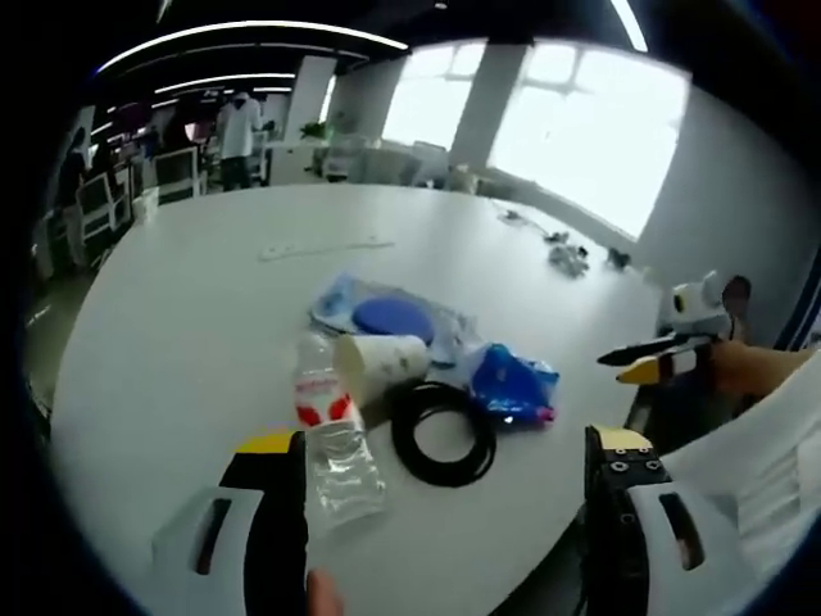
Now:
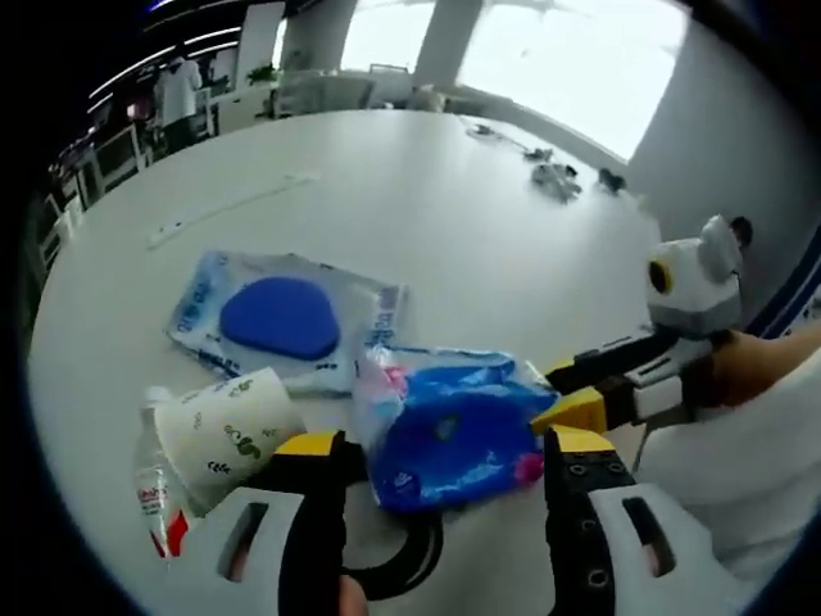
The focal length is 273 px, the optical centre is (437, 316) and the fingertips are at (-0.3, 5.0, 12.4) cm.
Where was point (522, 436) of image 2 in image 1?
[541, 396]
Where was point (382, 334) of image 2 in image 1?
[463, 337]
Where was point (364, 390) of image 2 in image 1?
[464, 354]
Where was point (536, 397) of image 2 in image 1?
[549, 374]
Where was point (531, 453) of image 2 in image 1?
[546, 408]
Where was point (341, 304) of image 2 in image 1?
[434, 320]
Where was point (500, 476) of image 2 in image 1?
[530, 411]
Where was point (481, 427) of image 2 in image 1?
[519, 383]
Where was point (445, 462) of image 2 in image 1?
[502, 394]
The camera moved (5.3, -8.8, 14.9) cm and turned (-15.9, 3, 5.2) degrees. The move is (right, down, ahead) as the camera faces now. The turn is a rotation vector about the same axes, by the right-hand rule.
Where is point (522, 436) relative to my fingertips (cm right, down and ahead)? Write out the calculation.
Match in image 1: (541, 396)
Lens distortion: small
Corrected for the turn = (541, 396) rotated by (15.9, -3, -5.2) degrees = (525, 309)
Shift in y = 309 − 436 = -127 px
Pixels from centre = 309 − 316 = -7 px
Depth = (focal length × move down − pixels from centre × move ahead) ÷ shift = (273 × (-8.8) − (-7) × 14.9) ÷ (-127) = (-2402.4 − (-104.3)) ÷ (-127) = -2298.1 ÷ (-127) = 18.1 cm
Right of the camera ≈ 6.3 cm
Down from the camera ≈ 8.9 cm
Offset = (right, down, depth) − fingertips = (6.3, 8.9, 18.1) − (-0.3, 5.0, 12.4) = (6.6, 3.9, 5.7) cm
Between the fingers? no
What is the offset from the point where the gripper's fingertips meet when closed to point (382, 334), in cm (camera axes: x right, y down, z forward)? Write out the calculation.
Match in image 1: (463, 337)
Lens distortion: small
Corrected for the turn = (463, 337) rotated by (15.9, -3, -5.2) degrees = (447, 259)
Shift in y = 259 − 334 = -75 px
Pixels from centre = 259 − 316 = -57 px
Depth = (focal length × move down − pixels from centre × move ahead) ÷ shift = (273 × (-8.8) − (-57) × 14.9) ÷ (-75) = (-2402.4 − (-849.3)) ÷ (-75) = -1553.1 ÷ (-75) = 20.7 cm
Right of the camera = (x − centre x) × depth ÷ focal length = (382 − 437) × 20.7 ÷ 273 = -4.2 cm
Down from the camera = (y − centre y) × depth ÷ focal length = (334 − 316) × 20.7 ÷ 273 = 1.4 cm
Offset = (right, down, depth) − fingertips = (-4.2, 1.4, 20.7) − (-0.3, 5.0, 12.4) = (-3.9, -3.6, 8.3) cm
Between the fingers? no
